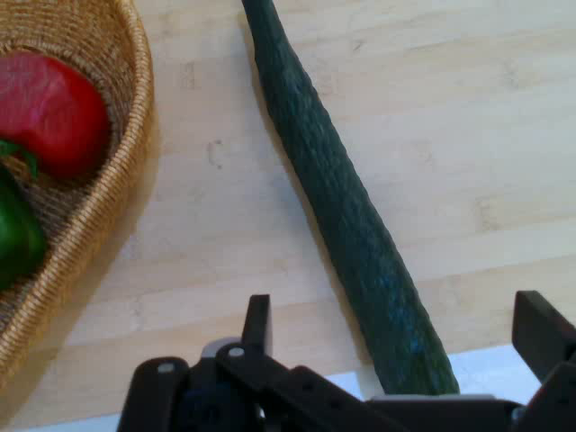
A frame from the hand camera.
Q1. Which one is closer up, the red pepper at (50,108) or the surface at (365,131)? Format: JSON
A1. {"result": "red pepper at (50,108)"}

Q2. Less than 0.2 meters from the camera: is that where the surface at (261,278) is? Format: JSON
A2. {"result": false}

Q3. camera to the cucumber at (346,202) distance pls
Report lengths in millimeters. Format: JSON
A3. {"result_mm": 327}

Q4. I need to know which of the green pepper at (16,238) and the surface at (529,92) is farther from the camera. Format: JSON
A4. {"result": "surface at (529,92)"}

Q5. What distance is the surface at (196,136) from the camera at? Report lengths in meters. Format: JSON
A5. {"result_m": 0.393}

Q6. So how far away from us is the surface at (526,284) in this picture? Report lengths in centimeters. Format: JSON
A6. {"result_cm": 34.6}

